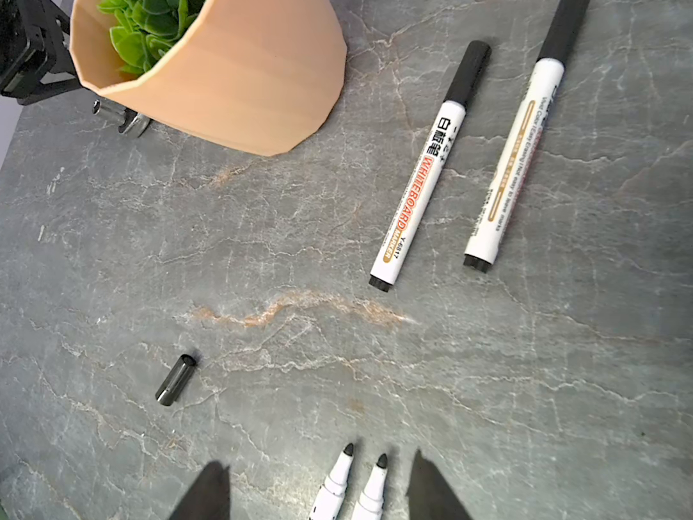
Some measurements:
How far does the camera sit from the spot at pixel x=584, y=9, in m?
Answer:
It's 0.215 m away.
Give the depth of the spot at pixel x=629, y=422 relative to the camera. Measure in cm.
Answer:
I'd say 18.8 cm.
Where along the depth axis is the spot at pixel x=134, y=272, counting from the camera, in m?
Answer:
Somewhere near 0.360 m.
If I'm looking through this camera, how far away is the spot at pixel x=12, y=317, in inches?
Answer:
17.7 in or so.
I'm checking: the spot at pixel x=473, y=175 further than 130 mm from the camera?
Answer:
Yes.
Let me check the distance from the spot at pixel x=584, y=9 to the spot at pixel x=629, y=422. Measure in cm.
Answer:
Roughly 18.0 cm.
